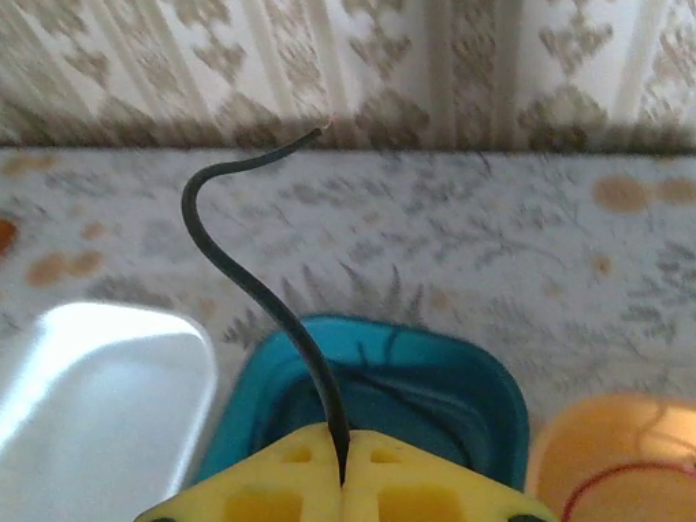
### Which of the spot at <384, 446> and the spot at <639, 334> is at the front, depth-wise?
spot at <384, 446>

### Looking at this photo, is the spot at <96, 492> farther from the camera than the spot at <4, 148>? (yes/no)
No

### Where along the depth axis is the spot at <103, 442>, counting from the camera in cm? A rough figure will do.
38

